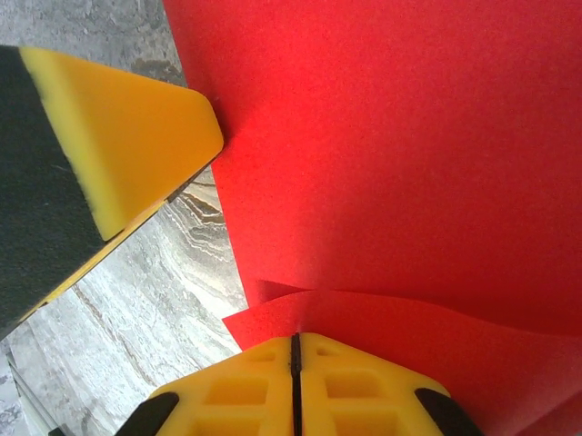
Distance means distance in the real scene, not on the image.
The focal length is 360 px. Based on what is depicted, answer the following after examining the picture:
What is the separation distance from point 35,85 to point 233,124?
42mm

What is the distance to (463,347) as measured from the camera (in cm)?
6.3

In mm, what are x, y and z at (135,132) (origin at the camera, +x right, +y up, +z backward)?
(-31, 17, -70)

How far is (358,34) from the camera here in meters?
0.064

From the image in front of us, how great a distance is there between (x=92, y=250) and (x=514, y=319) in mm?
74

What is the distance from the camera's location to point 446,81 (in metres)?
0.057

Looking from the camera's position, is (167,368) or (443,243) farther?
(167,368)

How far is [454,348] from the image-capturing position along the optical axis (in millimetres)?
64

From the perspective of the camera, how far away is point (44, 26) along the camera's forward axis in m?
0.150

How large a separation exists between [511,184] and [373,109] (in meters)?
0.027

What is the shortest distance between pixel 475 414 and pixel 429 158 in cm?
4.7

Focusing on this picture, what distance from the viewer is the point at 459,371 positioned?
6.4 cm

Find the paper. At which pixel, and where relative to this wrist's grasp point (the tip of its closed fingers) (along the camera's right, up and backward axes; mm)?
[391,136], offset (17, 50, 28)

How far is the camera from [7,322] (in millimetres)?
61

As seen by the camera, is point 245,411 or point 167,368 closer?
point 245,411

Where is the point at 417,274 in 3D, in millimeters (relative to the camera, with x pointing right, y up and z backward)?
(24, -11, -68)

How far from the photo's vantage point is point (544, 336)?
0.182 ft

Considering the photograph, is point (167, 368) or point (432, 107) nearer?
point (432, 107)
